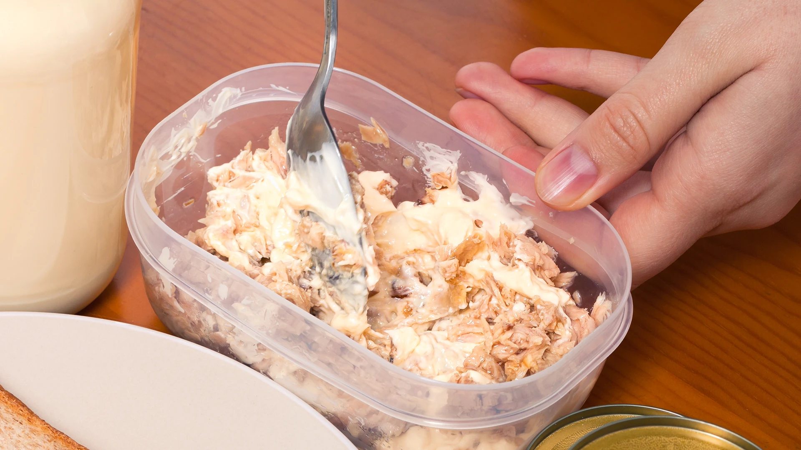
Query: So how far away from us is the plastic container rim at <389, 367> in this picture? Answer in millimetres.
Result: ~281 mm
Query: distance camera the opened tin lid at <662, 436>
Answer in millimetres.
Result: ~280 mm
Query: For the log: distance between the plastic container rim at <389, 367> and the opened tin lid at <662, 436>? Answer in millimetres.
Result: ~74 mm
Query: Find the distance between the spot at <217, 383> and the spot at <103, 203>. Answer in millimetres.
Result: ~64 mm
